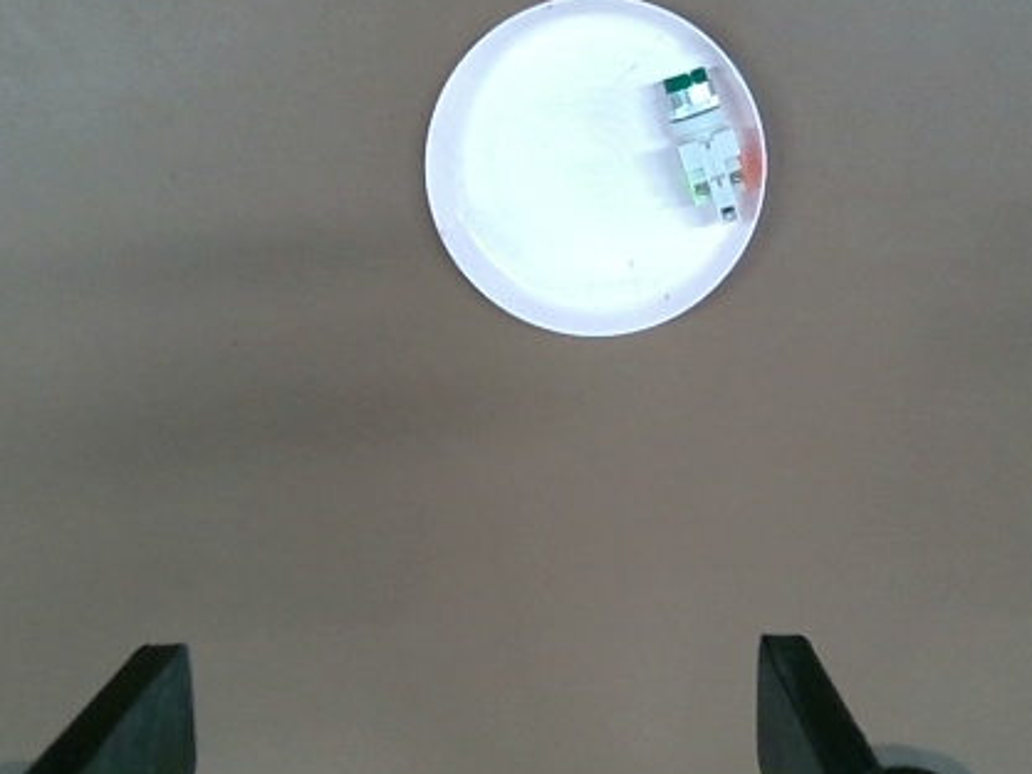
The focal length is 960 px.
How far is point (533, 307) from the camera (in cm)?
55.1
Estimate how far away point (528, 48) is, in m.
0.520
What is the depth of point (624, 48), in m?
0.517
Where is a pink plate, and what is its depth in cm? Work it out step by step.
Pixel: (535, 186)
Endpoints: (424, 166), (768, 166)
Apparent size = 768 - 424 = 344 px
Physical size ~ 18.8 cm
Distance = focal length * physical size / apparent size = 960 * 18.8 / 344 = 52.5 cm
